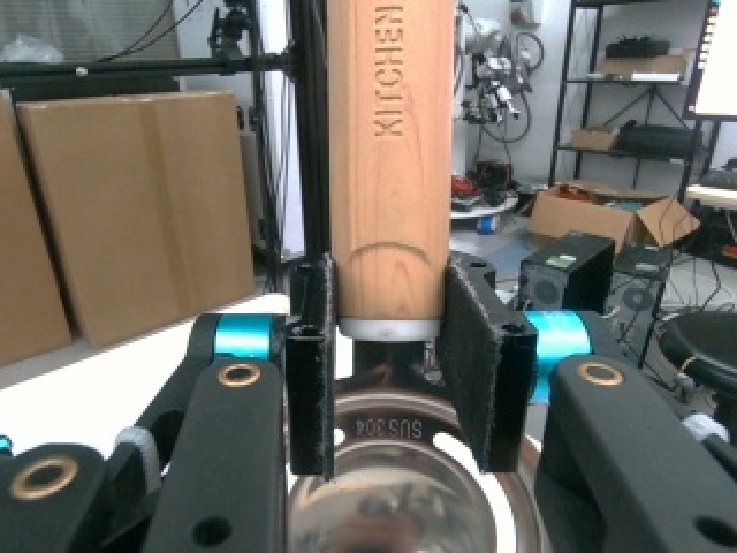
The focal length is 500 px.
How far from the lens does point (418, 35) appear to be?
9.3 centimetres

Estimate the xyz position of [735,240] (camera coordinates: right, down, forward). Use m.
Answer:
(1.621, -0.158, 2.313)

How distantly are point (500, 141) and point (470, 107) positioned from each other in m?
0.567

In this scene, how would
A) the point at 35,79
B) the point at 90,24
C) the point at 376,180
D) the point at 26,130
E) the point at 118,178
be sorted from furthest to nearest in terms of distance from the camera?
the point at 90,24 > the point at 118,178 > the point at 26,130 > the point at 35,79 > the point at 376,180

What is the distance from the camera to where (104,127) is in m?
1.660

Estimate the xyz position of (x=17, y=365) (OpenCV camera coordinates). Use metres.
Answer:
(-1.258, 0.318, 1.703)

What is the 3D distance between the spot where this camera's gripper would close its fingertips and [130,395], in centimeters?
56.1

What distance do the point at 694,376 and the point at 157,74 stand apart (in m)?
1.339

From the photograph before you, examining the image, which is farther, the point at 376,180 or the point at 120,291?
the point at 120,291

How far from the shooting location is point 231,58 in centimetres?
124.7

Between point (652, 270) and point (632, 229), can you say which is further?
point (632, 229)

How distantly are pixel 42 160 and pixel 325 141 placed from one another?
37.27 inches

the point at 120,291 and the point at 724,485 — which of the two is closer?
the point at 724,485

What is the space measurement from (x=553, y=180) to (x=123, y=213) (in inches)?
95.20

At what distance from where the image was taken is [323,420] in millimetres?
78

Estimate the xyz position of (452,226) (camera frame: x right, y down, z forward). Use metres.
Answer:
(0.489, -0.292, 2.990)

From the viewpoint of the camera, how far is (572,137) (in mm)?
2858

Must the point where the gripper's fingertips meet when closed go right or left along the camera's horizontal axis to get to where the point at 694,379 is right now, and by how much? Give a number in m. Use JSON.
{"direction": "right", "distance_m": 0.616}

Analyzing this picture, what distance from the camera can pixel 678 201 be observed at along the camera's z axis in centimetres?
243.0

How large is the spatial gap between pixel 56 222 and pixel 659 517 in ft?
6.338

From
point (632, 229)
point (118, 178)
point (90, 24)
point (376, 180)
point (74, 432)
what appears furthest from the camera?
point (90, 24)

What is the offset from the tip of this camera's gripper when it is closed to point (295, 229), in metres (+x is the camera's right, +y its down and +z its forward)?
(-0.287, -0.191, 1.835)

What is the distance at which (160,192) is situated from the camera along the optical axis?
1837 mm

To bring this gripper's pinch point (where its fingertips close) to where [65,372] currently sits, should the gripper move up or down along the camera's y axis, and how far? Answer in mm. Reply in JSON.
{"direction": "down", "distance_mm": 118}

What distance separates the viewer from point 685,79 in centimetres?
249.6

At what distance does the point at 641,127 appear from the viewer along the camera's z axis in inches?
103.97

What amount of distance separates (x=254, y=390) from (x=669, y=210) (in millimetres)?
2683
